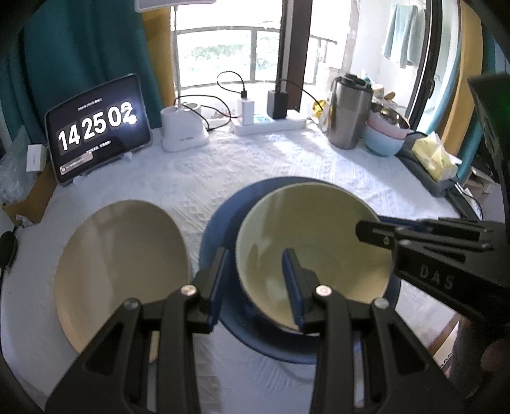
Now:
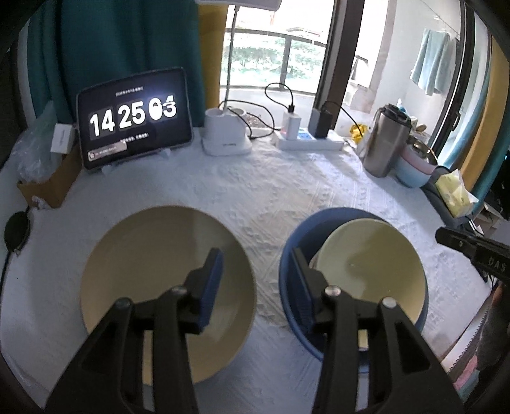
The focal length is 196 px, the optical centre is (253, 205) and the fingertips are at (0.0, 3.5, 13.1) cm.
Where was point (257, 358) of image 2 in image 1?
[208, 344]
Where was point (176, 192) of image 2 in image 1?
[135, 190]
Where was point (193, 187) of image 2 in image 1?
[151, 183]
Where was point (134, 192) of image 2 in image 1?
[100, 196]
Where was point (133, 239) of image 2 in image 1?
[94, 238]
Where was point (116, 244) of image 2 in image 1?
[79, 245]
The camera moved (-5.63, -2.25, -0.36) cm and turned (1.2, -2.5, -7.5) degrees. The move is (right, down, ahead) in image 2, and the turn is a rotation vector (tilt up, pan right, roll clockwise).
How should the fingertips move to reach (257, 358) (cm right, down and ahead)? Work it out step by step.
Match in image 1: (208, 344)
Lens distortion: too large to triangulate
Depth ≈ 15.4 cm
Right of the camera ≈ 0.3 cm
Down from the camera ≈ 15.6 cm
Offset = (right, down, depth) - fingertips = (0.3, 15.6, 15.4) - (0.0, 3.5, 13.1) = (0.3, 12.1, 2.3) cm
Would the fingertips close on that exact spot? no
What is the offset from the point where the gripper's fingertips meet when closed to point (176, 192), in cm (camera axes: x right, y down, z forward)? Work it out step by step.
Match in image 1: (135, 190)
Lens distortion: too large to triangulate
Depth ≈ 29.9 cm
Right of the camera ≈ -12.5 cm
Down from the camera ≈ -2.0 cm
Offset = (right, down, depth) - fingertips = (-12.5, -2.0, 29.9) - (0.0, 3.5, 13.1) = (-12.5, -5.5, 16.8) cm
Would the fingertips close on that exact spot? no
